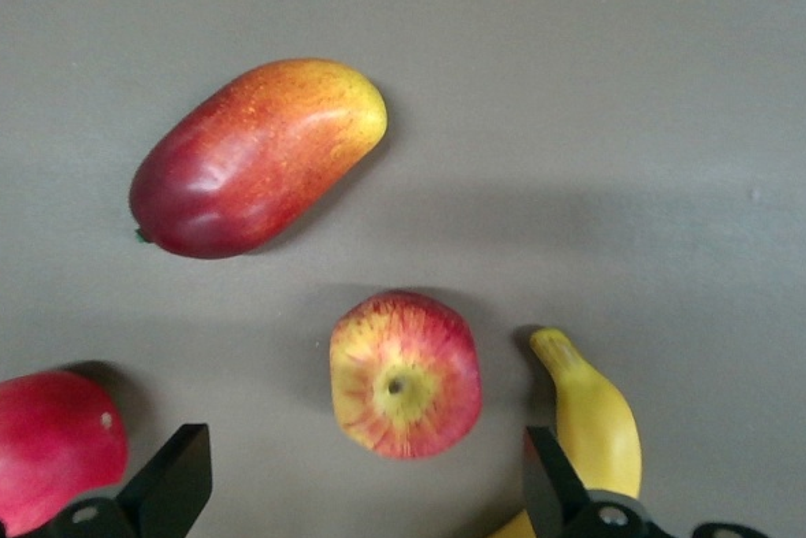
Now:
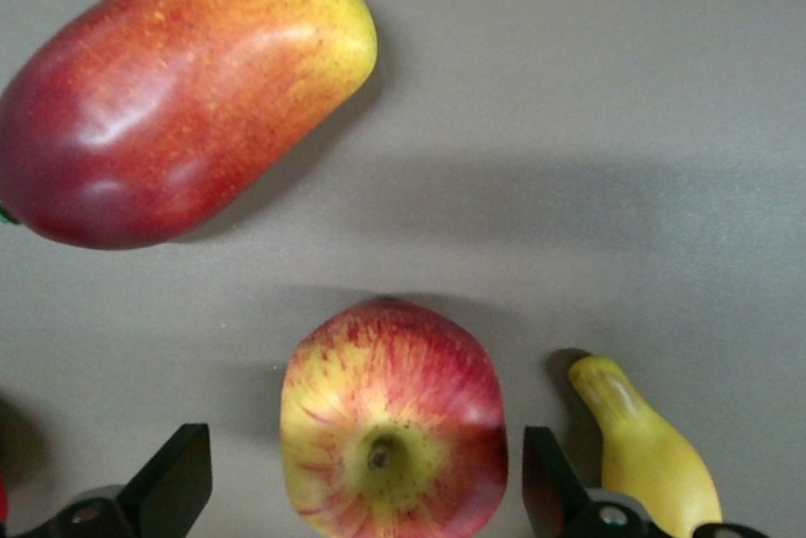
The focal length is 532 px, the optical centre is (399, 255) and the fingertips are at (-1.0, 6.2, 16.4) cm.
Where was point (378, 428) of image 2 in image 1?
[395, 367]
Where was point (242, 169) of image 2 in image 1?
[301, 202]
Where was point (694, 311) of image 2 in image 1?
[619, 294]
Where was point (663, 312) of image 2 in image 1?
[597, 296]
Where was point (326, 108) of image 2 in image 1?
[354, 161]
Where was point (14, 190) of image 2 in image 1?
[154, 220]
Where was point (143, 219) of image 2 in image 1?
[237, 237]
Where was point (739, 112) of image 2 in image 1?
[643, 151]
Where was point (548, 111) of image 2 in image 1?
[507, 155]
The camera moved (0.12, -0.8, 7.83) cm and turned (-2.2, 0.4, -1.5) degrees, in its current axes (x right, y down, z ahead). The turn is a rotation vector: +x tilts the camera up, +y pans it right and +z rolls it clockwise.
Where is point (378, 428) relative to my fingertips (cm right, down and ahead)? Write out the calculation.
Same point in image 1: (395, 367)
Lens distortion: small
Without the rotation = (395, 367) rotated by (2.2, -0.4, 1.5) degrees = (389, 346)
Shift in y = 346 - 428 = -82 px
Pixels from centre = 346 - 255 = 91 px
Depth = (focal length * move down - pixels from centre * move ahead) / shift = (532 * (-0.8) - 91 * 7.83) / (-82) = (-425.6 - 712.53) / (-82) = -1138.13 / (-82) = 13.9 cm
Right of the camera = (x - centre x) * depth / focal length = (378 - 399) * 13.9 / 532 = -0.5 cm
Down from the camera = (y - centre y) * depth / focal length = (428 - 255) * 13.9 / 532 = 4.5 cm
From the fingertips = (right, down, depth) - fingertips = (-0.5, 4.5, 13.9) - (-1.0, 6.2, 16.4) = (0.5, -1.7, -2.5) cm
Between the fingers? no
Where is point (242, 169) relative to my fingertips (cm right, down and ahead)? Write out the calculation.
Same point in image 1: (301, 202)
Lens distortion: small
Without the rotation = (301, 202) rotated by (2.2, -0.4, 1.5) degrees = (298, 179)
Shift in x = 298 - 242 = 56 px
Pixels from centre = 298 - 399 = -101 px
Depth = (focal length * move right - pixels from centre * move ahead) / shift = (532 * 0.12 - (-101) * 7.83) / 56 = (63.84 - (-790.83)) / 56 = 854.67 / 56 = 15.3 cm
Right of the camera = (x - centre x) * depth / focal length = (242 - 399) * 15.3 / 532 = -4.5 cm
Down from the camera = (y - centre y) * depth / focal length = (169 - 255) * 15.3 / 532 = -2.5 cm
From the fingertips = (right, down, depth) - fingertips = (-4.5, -2.5, 15.3) - (-1.0, 6.2, 16.4) = (-3.5, -8.7, -1.1) cm
Between the fingers? no
